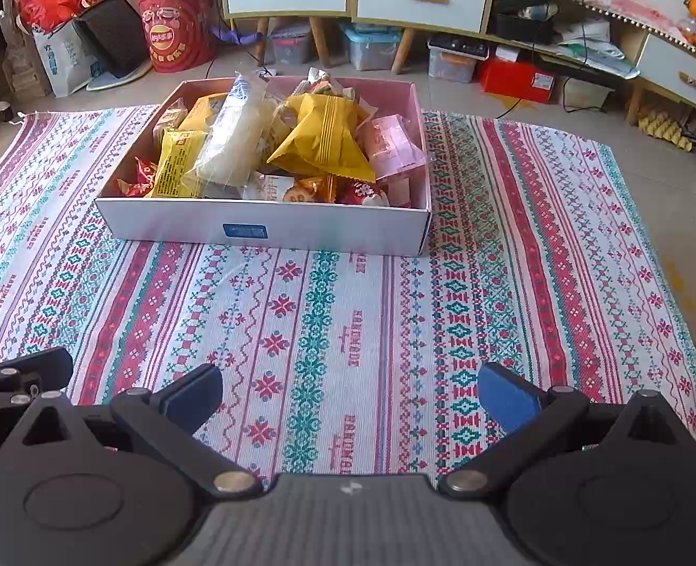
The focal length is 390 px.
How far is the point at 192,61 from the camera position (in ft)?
3.765

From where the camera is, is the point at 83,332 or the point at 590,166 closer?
the point at 83,332

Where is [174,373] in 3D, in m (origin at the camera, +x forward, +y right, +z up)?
(0.225, -0.108, -0.057)

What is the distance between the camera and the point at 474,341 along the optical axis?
0.248 m

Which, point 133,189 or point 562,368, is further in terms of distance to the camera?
point 133,189

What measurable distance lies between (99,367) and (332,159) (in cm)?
21.7

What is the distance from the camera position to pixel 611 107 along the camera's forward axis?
44.68 inches

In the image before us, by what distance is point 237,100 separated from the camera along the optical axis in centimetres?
27.4

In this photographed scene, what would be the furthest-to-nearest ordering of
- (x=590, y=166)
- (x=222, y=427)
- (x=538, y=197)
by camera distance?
(x=590, y=166) > (x=538, y=197) > (x=222, y=427)

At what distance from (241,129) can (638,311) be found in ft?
1.143

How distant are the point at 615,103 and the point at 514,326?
145.1 centimetres

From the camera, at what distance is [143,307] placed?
0.847 feet

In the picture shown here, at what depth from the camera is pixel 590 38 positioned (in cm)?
87.7

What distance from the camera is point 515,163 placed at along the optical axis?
36.5cm

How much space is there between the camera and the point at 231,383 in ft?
0.736

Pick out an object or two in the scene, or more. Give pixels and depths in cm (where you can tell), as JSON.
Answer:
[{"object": "clear white-filled pack", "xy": [237, 132]}, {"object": "cloth", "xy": [353, 328], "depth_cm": 25.0}, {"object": "pink pack", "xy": [393, 146], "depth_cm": 26.8}]

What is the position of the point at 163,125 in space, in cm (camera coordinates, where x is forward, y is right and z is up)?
(31.4, -17.0, 14.4)

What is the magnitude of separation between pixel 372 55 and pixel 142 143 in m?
1.020
